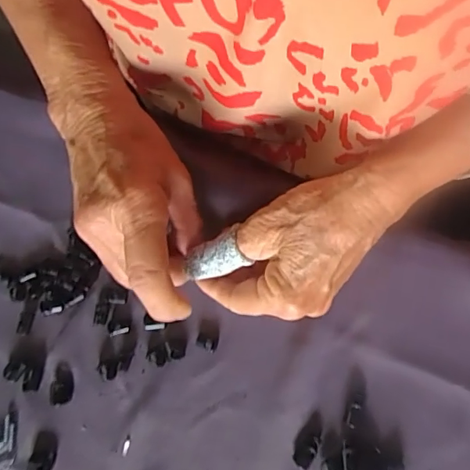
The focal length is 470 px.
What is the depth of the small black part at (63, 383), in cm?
30.4
